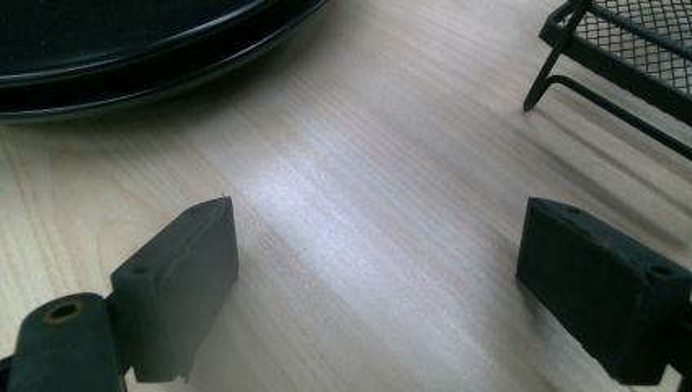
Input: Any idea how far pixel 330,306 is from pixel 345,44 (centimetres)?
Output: Roughly 11 cm
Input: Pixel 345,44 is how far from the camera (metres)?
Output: Roughly 0.15 m
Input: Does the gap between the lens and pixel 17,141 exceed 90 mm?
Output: Yep
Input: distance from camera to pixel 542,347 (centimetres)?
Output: Roughly 9 cm
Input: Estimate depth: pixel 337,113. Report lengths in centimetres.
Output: Roughly 13 cm
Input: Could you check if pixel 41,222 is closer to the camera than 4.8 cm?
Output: Nope
